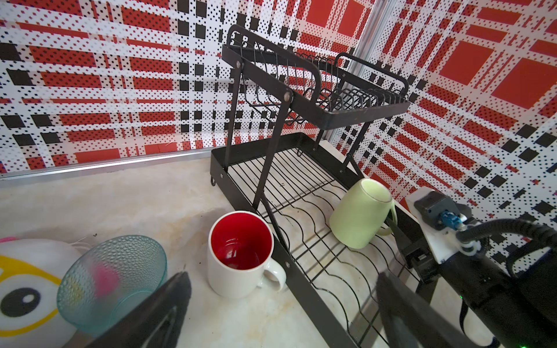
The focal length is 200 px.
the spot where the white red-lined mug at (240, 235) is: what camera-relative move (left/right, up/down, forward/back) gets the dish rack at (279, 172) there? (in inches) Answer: left 2.3 inches, down 3.6 inches and back 8.0 inches
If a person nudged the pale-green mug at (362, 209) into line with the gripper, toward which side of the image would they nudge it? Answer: left
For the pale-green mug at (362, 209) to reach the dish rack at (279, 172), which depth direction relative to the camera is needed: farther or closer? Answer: farther
